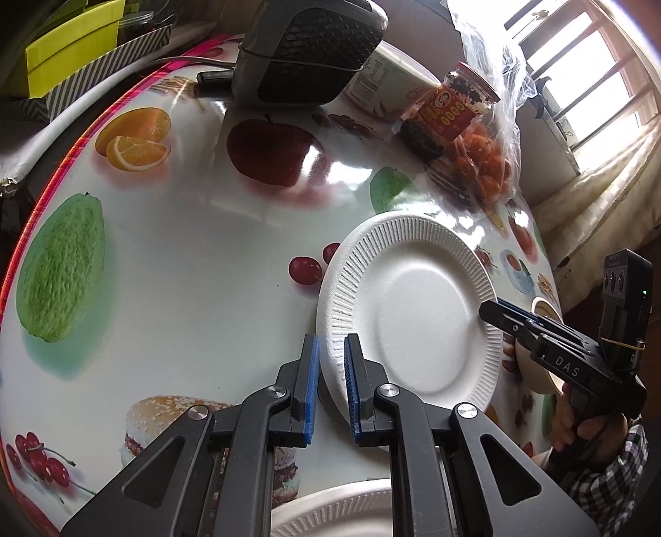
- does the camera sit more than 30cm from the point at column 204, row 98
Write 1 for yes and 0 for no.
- 0
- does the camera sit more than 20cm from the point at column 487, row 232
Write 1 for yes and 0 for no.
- 1
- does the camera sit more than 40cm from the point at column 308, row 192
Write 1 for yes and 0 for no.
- 0
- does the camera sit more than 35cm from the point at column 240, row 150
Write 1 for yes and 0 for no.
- 0
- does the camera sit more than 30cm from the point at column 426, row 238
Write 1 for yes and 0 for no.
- 0
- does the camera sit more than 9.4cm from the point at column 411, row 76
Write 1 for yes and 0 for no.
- 1
